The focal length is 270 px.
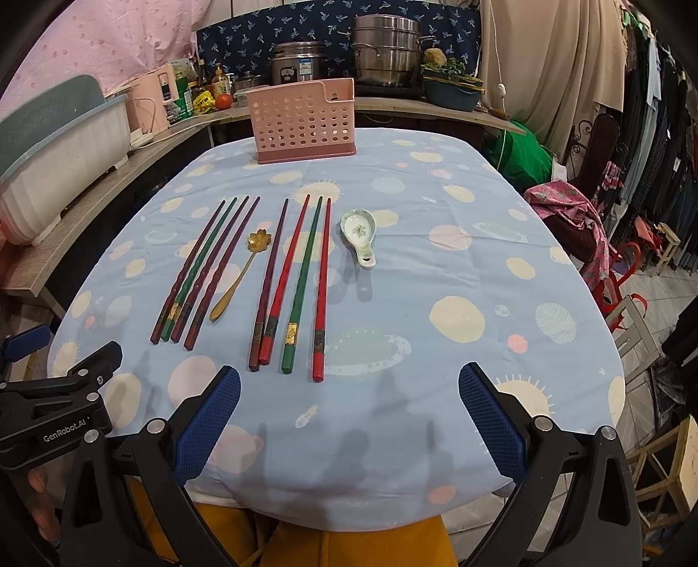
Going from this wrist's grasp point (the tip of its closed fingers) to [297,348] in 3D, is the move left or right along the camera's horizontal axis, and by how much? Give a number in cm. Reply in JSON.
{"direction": "left", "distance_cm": 4.1}

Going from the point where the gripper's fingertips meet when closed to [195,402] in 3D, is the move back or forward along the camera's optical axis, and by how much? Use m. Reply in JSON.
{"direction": "back", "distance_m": 0.051}

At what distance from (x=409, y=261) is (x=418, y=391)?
128 millimetres

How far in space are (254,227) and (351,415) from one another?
9.39 inches

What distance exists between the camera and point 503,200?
0.343m

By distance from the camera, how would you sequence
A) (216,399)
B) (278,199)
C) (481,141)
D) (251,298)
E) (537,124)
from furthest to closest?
(537,124) → (481,141) → (278,199) → (251,298) → (216,399)

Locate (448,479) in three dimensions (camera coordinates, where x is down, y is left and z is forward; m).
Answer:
(0.115, -0.060, 0.131)

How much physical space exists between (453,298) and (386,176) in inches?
9.39

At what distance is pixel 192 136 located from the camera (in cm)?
64.6

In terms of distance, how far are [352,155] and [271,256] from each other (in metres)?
0.293

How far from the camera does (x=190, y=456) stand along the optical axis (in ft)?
0.203

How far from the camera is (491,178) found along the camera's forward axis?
1.300 feet

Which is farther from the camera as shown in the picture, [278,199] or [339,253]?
[278,199]

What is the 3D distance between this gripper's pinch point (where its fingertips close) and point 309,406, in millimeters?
60

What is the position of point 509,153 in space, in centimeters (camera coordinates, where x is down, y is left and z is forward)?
(-56.4, -64.0, 84.8)

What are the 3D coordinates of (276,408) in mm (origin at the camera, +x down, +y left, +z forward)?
(77, 50, 165)

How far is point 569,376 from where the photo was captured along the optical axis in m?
0.164

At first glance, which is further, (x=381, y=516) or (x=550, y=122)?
(x=550, y=122)

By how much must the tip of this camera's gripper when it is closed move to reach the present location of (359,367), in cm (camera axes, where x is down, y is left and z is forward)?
(1.6, -0.5, 5.6)

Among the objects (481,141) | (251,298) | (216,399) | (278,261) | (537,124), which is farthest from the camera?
(537,124)

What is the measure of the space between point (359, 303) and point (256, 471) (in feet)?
0.496

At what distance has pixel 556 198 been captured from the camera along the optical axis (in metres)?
0.816

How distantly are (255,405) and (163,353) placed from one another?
10.5 centimetres

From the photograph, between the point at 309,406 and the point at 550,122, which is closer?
the point at 309,406

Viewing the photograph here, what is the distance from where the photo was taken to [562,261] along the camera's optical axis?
25.6 cm

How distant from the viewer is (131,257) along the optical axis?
28.1cm

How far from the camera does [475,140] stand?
0.840 metres
